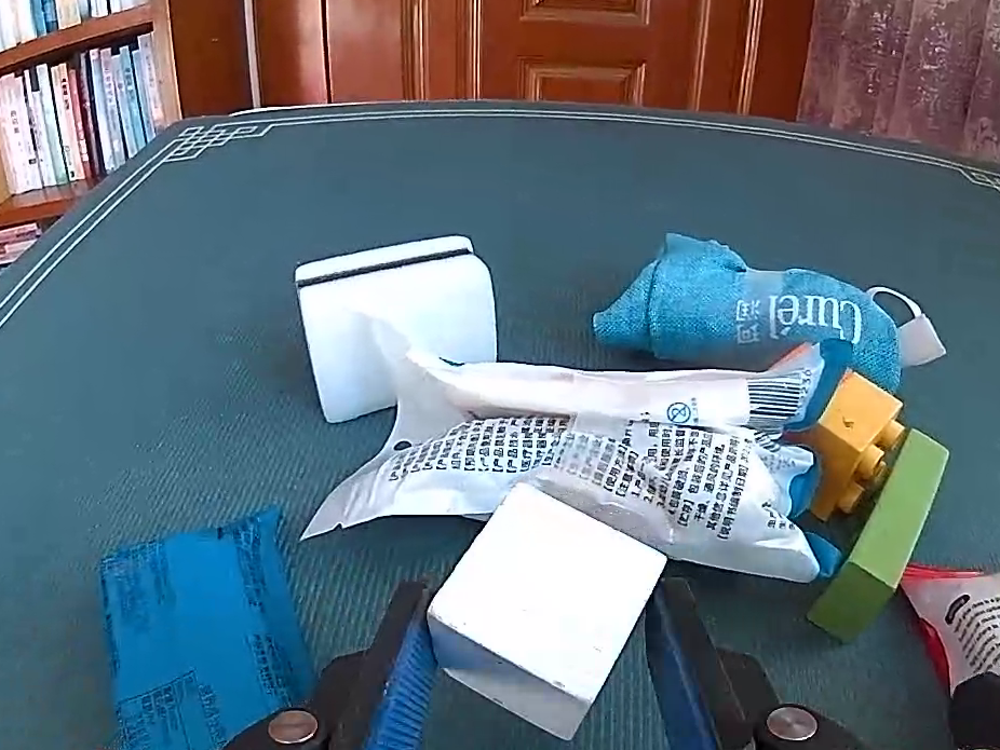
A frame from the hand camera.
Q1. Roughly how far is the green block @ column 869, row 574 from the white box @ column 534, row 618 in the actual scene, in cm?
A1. Around 8.7 centimetres, point to point.

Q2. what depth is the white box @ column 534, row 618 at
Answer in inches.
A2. Roughly 4.0 inches from the viewpoint.

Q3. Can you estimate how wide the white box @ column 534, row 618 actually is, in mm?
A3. 29 millimetres or so.

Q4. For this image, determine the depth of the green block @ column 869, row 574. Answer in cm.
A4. Approximately 14.0 centimetres.

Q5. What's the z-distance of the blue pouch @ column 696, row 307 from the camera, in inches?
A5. It's 8.3 inches away.

